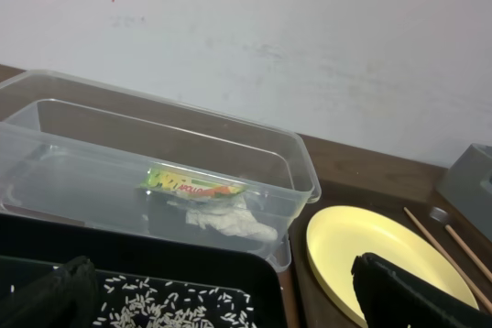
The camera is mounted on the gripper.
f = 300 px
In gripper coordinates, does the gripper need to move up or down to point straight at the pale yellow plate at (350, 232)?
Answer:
Move the gripper down.
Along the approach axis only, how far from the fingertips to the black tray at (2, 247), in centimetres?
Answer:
11.7 centimetres more.
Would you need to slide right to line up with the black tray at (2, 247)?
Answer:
nope
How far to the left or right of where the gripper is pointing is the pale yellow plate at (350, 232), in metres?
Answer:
About 0.164 metres right, I think.
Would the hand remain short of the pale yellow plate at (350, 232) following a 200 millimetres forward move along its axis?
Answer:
yep
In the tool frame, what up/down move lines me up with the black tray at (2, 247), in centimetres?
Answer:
It's 9.6 centimetres down.
